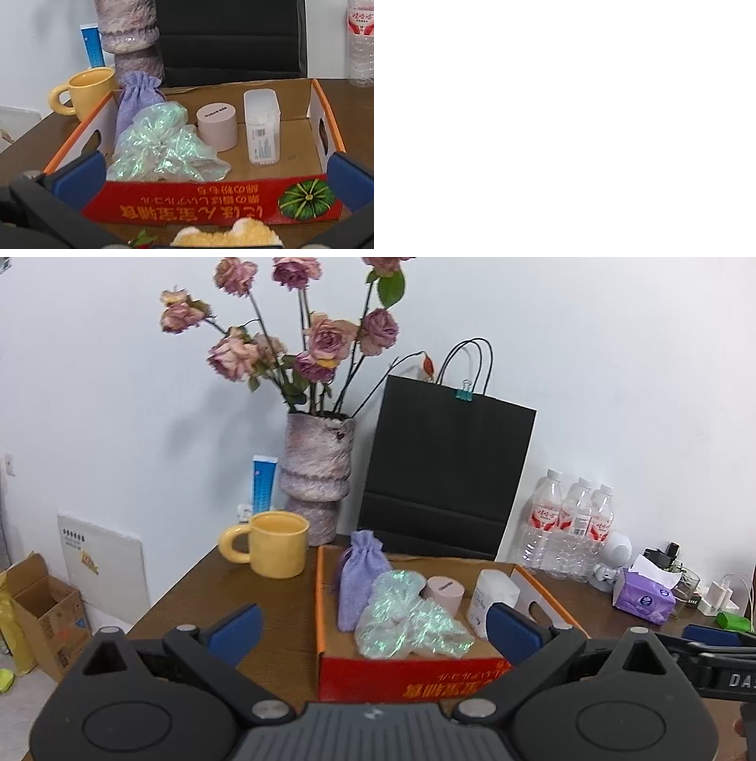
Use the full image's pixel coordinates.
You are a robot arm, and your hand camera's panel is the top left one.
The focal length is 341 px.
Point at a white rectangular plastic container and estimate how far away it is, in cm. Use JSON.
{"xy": [262, 126], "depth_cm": 40.6}
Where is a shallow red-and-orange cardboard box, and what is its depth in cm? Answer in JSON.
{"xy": [213, 206], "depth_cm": 32.5}
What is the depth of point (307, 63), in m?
0.678
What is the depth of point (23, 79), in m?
0.989
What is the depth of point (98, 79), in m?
0.643
